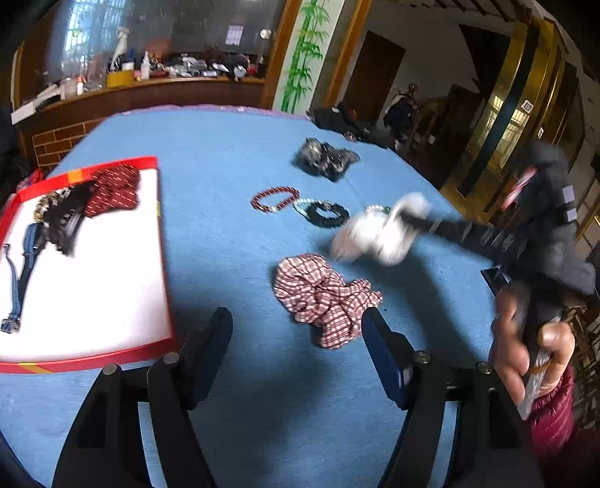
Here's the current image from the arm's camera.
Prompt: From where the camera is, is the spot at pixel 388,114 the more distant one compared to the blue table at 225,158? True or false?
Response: true

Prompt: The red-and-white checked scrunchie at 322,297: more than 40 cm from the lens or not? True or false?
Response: false

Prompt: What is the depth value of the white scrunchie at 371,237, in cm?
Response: approximately 18.9 cm

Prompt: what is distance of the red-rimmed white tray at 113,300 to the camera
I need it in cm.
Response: approximately 14.5 cm

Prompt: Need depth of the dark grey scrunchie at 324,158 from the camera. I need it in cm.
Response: approximately 35.5 cm

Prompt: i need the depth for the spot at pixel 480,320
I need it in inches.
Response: approximately 9.6 in

